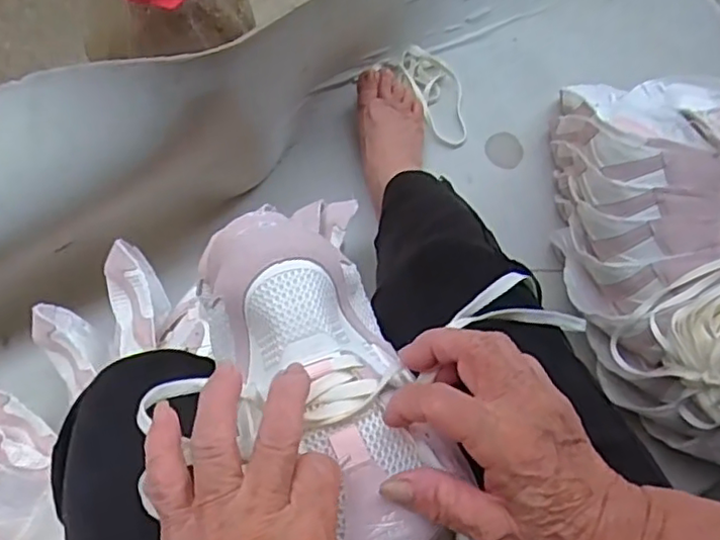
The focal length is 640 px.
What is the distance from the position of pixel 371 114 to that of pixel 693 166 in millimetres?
356

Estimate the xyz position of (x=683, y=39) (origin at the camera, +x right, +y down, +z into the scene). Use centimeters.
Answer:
(44.7, -31.8, 88.7)

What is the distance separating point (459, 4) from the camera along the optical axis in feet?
2.845

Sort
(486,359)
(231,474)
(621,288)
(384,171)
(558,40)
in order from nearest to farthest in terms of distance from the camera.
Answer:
(231,474) < (486,359) < (621,288) < (384,171) < (558,40)

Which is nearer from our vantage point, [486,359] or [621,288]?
[486,359]

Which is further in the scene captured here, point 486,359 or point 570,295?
point 570,295

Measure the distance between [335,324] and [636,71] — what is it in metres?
0.728

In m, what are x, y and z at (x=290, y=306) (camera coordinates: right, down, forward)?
(-0.037, 0.020, 0.344)

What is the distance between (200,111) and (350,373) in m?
0.371

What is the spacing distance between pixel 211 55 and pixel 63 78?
134 mm

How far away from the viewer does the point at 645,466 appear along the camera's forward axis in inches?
14.03

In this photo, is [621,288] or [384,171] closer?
[621,288]

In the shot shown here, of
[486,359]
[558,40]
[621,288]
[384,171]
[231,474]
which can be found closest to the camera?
[231,474]

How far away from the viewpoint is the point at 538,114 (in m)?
0.845

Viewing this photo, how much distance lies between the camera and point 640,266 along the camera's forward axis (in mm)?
637

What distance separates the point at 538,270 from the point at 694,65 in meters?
0.401

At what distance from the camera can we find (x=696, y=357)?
1.863 feet

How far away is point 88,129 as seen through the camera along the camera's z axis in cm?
59.0

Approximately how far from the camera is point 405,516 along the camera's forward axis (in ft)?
1.015

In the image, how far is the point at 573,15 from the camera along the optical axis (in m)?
0.886

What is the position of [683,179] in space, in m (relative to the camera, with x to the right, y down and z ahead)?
(0.320, -0.090, 0.635)

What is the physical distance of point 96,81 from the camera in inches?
22.40

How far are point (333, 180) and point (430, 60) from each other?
20.8 cm
